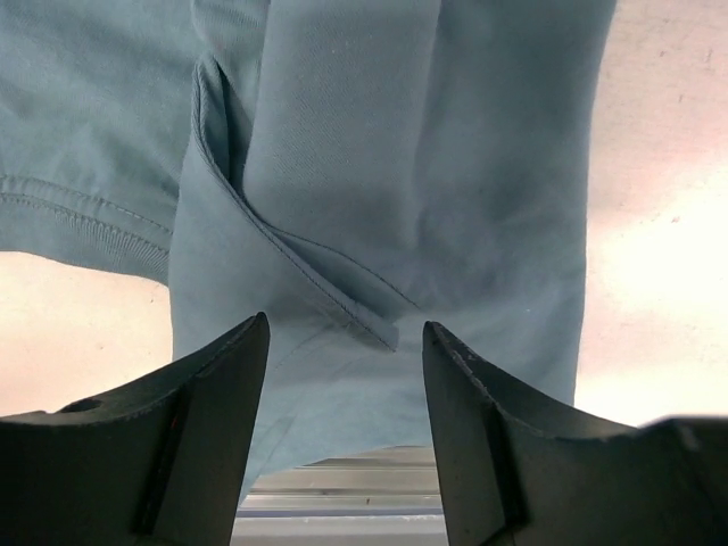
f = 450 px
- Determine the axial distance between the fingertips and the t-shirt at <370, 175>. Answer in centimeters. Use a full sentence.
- Measured along the approach axis, the fingertips are short of the t-shirt at <370, 175> by 2.6 cm.
